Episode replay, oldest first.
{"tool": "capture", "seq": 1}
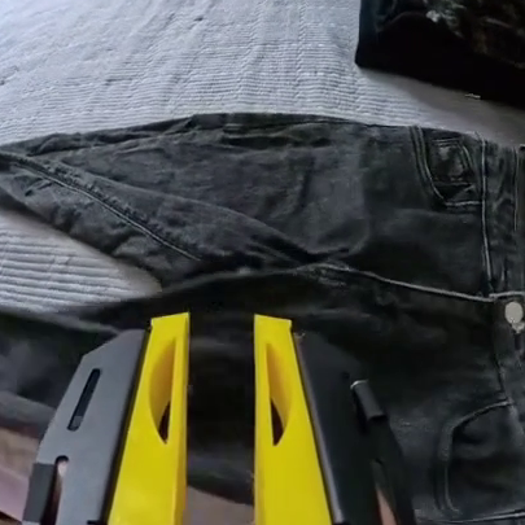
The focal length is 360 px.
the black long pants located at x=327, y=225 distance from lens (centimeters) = 31.3
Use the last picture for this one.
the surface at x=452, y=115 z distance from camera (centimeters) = 40.2
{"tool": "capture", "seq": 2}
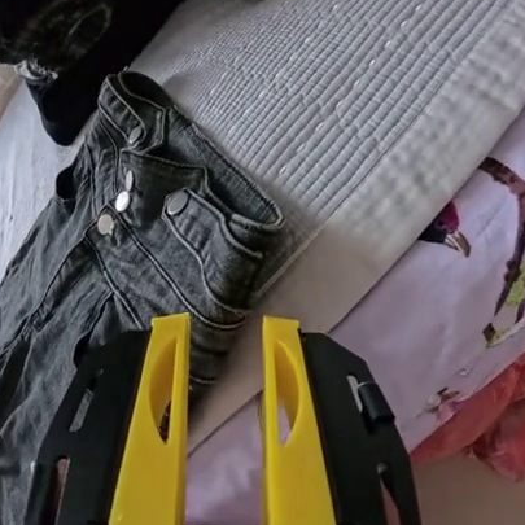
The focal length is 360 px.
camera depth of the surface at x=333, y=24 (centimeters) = 24.9
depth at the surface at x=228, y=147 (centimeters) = 27.2
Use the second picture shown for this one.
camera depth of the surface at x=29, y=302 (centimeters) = 40.9
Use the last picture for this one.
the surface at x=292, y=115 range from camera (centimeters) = 24.3
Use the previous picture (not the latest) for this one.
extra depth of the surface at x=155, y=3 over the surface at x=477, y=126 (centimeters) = 20.6
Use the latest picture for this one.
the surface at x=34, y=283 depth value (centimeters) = 40.9
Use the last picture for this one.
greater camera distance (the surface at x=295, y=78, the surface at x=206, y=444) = surface at x=295, y=78
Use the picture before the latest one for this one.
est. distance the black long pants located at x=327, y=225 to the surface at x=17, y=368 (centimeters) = 30.9
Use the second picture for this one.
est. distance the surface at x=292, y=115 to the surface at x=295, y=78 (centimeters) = 3.6
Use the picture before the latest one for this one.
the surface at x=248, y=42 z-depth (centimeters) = 49.5
